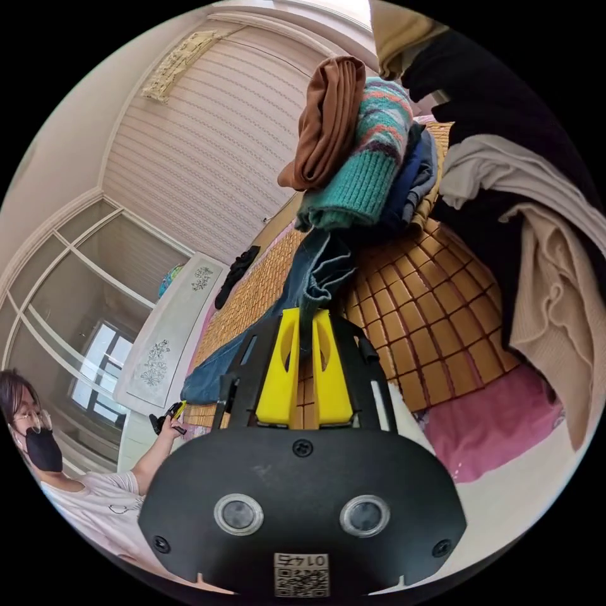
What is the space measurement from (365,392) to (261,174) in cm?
226.6

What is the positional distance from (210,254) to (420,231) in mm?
2705

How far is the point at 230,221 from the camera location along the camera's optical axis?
1.996 meters

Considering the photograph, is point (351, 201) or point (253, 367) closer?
point (253, 367)

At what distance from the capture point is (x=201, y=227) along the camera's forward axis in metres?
1.979

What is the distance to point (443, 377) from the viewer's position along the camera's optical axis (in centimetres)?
13.4

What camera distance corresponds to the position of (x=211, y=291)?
1965 mm

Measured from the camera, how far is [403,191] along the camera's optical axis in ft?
0.653

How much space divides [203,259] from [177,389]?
162.4cm

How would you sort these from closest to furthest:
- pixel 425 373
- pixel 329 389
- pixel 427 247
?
pixel 329 389 → pixel 425 373 → pixel 427 247

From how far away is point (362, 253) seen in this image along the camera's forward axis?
31.8cm

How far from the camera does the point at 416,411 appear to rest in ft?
0.451

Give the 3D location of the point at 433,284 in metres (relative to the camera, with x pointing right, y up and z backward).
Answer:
(0.158, 0.033, -0.184)

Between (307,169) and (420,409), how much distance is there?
1.119ft

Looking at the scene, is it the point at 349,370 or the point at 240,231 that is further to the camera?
the point at 240,231

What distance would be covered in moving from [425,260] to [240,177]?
2.217 metres

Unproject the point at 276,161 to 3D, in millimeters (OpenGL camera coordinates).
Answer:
(-323, 1642, -1519)

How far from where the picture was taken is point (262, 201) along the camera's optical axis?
6.104 feet

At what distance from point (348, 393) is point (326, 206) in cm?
23.9

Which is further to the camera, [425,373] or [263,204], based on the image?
[263,204]

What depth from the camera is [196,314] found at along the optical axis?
1721mm

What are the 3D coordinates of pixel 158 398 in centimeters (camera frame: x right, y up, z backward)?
(-127.1, -74.7, -110.6)

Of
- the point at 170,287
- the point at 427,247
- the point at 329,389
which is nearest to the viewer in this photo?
the point at 329,389
